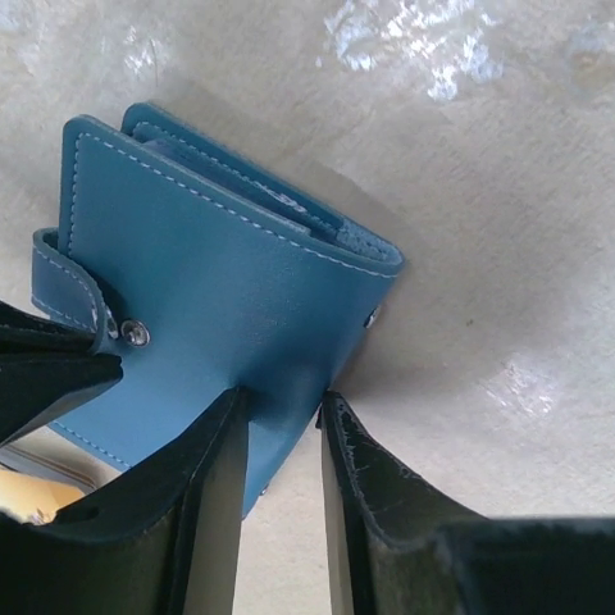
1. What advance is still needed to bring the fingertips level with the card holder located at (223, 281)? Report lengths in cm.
Around 1.1 cm.
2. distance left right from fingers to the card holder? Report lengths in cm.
1.3 cm to the left.
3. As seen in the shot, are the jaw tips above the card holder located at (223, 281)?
No.
